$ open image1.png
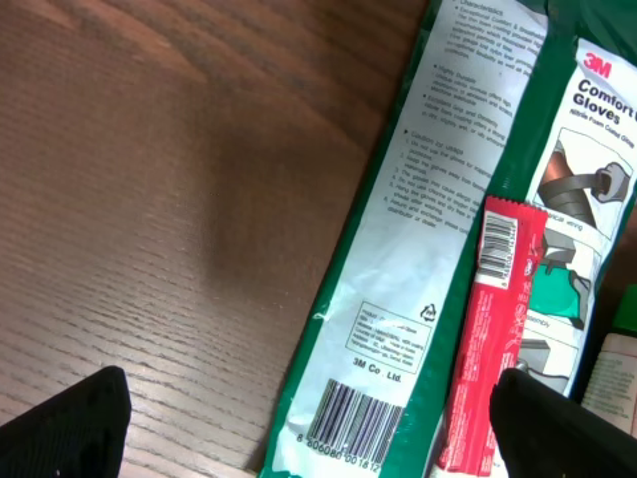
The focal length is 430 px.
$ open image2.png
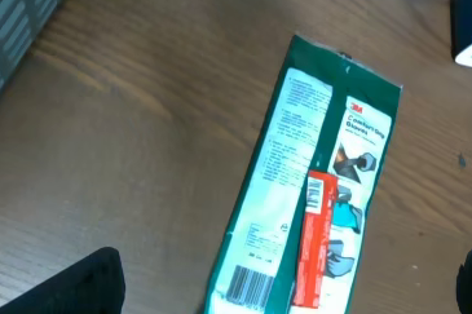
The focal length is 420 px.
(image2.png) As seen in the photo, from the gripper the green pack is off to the right.
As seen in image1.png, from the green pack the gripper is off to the left.
